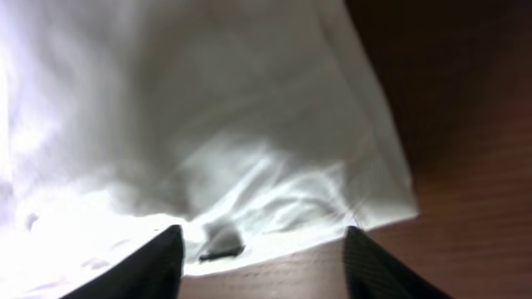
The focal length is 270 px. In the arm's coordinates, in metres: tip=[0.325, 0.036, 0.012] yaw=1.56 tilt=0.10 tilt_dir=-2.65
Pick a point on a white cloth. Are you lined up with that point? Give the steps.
White cloth: pixel (194, 116)
Going straight down, the gripper lands at: (266, 210)
Offset right in the picture ≈ -0.027 m
Offset up in the picture ≈ 0.041 m
Picture right, in the arm's axes = (cos(yaw), sin(yaw)) = (cos(1.56), sin(1.56)) = (0.011, 1.000)
Picture up, in the arm's axes = (-sin(yaw), cos(yaw)) = (-1.000, 0.011)
Move = offset right * picture right + offset up * picture up = -0.027 * (0.011, 1.000) + 0.041 * (-1.000, 0.011) = (-0.041, -0.027) m
Target = tip + move = (0.325, 0.036) + (-0.041, -0.027) = (0.284, 0.009) m
Length of the move = sqrt((-0.041)^2 + (-0.027)^2) = 0.049 m
Lined up (within 0.02 m)? 0.049 >= 0.02, so no
